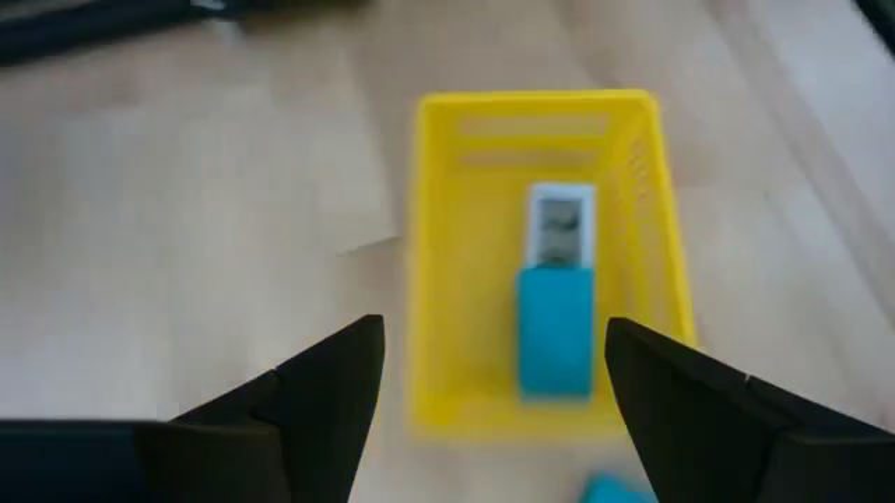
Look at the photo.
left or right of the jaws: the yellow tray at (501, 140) right
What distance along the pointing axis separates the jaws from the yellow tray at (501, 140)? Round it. roughly 15 cm
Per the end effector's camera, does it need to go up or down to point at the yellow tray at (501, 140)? up
